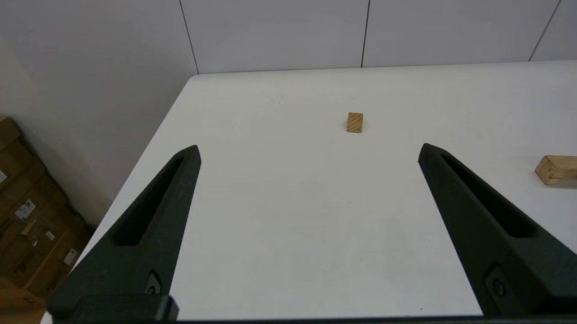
more remote of point (279,70) and the wedge near (354,123) = point (279,70)
depth reading for point (56,17) (inches) = 24.9
the wedge near (354,123) to the arch block near (556,168) straight line (inches) = 10.9
camera-nearest of the arch block near (556,168) and point (507,57) = arch block near (556,168)
measured distance point (56,17) to point (507,57) (inches) = 40.8
point (175,149) range from camera (inches) = 18.9
point (301,117) camera range (inches) = 21.5
point (7,170) range from camera (inches) = 33.3
